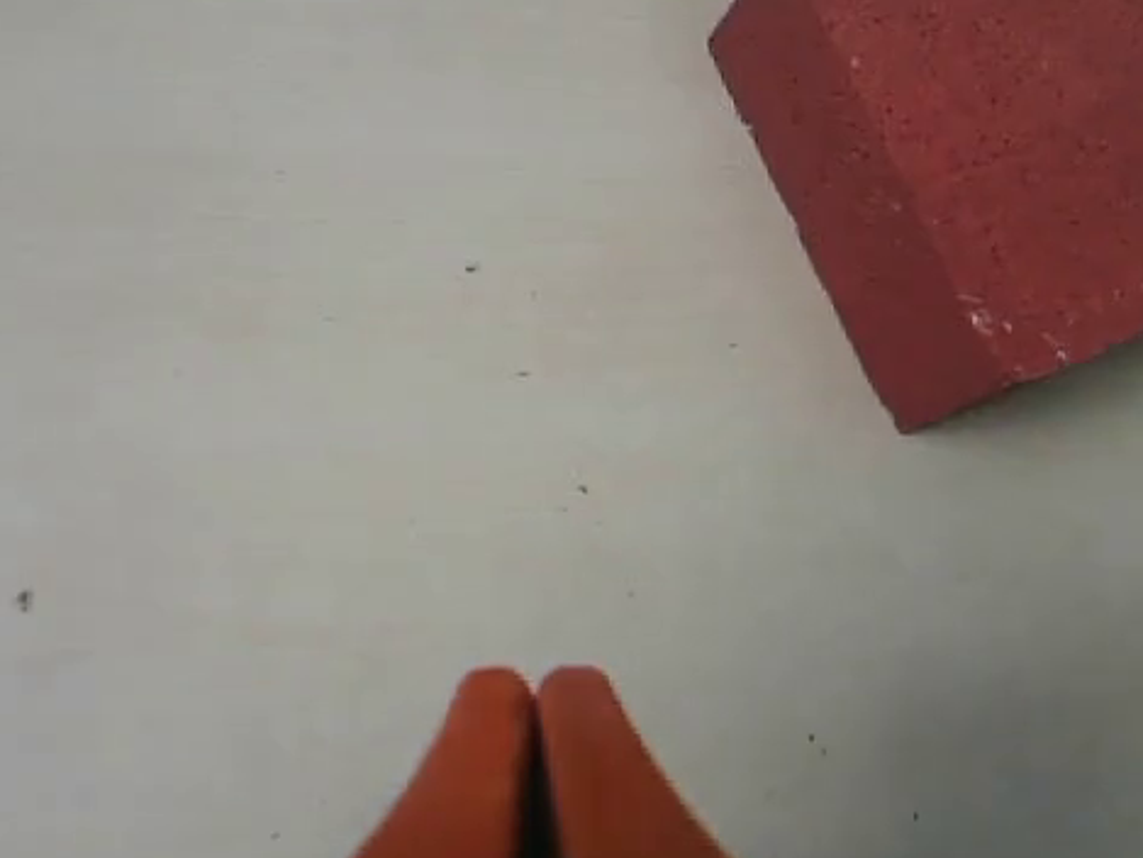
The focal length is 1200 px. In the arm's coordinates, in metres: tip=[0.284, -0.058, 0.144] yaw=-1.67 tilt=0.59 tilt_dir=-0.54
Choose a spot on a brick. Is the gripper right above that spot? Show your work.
Brick: pixel (1024, 120)
Spot straight below the gripper: (332, 700)
Error right in the image ≈ 0.148 m
Error up in the image ≈ 0.132 m
Image right, in the arm's axes = (cos(yaw), sin(yaw)) = (cos(-1.67), sin(-1.67)) = (-0.099, -0.995)
Image up, in the arm's axes = (-sin(yaw), cos(yaw)) = (0.995, -0.099)
Move = error right × image right + error up × image up = 0.148 × (-0.099, -0.995) + 0.132 × (0.995, -0.099) = (0.117, -0.160) m
Target = tip + move = (0.284, -0.058) + (0.117, -0.160) = (0.401, -0.218) m
Distance to move = √(0.117² + (-0.160)²) = 0.198 m
Lined up (within 0.02 m)? 0.198 ≥ 0.02, so no
